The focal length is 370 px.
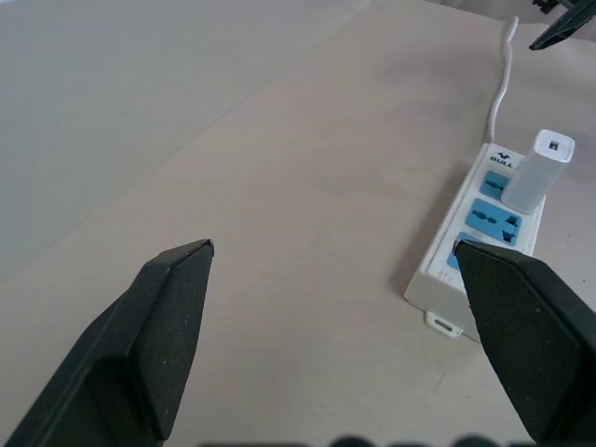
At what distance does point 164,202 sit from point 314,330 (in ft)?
0.476

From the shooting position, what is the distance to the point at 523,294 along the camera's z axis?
7.2 centimetres

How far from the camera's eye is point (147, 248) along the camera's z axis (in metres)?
0.242

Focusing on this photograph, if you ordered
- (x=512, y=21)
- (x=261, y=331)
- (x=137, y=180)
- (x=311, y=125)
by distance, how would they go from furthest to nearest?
(x=512, y=21) → (x=311, y=125) → (x=137, y=180) → (x=261, y=331)

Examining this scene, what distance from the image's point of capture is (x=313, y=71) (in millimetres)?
440

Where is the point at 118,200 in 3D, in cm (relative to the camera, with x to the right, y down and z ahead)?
(-13.2, -1.8, 26.8)

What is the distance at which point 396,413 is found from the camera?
0.622ft

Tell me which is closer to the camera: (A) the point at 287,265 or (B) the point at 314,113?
(A) the point at 287,265

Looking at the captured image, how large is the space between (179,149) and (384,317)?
0.217 meters

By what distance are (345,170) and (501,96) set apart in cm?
27.0

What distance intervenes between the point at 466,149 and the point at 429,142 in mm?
36

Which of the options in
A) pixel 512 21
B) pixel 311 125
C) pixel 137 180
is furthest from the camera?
pixel 512 21

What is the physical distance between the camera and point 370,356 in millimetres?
209

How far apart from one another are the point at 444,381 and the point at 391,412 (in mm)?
37

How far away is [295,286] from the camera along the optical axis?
0.234 m

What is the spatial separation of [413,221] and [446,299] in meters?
0.084

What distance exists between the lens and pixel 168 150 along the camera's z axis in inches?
12.33

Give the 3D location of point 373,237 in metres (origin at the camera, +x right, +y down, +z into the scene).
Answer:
(0.055, 0.009, 0.269)

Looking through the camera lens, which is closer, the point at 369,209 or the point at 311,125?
the point at 369,209

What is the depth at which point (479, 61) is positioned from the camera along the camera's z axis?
51.5cm

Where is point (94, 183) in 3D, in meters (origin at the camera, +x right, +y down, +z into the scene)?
(-0.155, -0.031, 0.277)

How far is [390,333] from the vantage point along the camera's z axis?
0.219 m

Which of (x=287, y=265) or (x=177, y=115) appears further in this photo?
(x=177, y=115)
